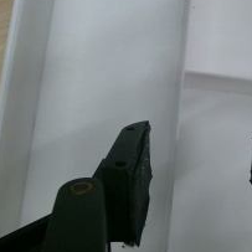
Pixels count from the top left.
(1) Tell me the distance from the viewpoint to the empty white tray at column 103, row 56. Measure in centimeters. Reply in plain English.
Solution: Approximately 15.5 cm.
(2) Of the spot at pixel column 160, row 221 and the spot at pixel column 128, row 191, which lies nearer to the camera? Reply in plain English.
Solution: I'd say the spot at pixel column 128, row 191.
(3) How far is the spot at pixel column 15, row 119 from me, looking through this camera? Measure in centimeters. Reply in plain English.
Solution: The camera is 15.3 cm from the spot at pixel column 15, row 119.
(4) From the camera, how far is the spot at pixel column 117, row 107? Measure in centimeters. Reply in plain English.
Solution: I'd estimate 15.1 cm.
